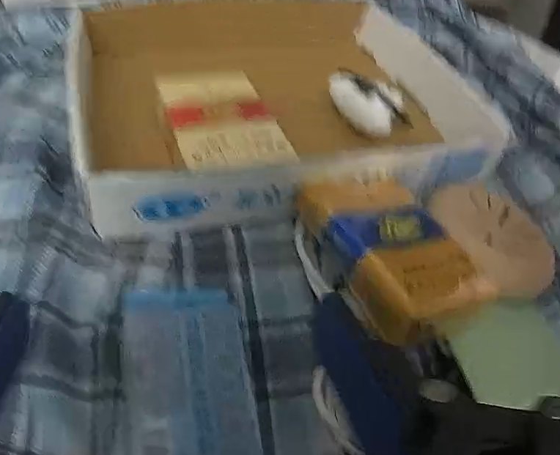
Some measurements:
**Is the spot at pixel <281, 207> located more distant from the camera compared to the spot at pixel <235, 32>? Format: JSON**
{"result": false}

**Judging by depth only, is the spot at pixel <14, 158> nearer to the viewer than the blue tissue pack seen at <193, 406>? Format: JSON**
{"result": false}

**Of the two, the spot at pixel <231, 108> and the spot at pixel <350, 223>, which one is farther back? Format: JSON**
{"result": "spot at pixel <231, 108>"}

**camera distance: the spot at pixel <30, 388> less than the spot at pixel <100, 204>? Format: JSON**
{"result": true}

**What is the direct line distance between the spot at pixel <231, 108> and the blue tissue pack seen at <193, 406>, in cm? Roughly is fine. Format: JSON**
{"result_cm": 16}

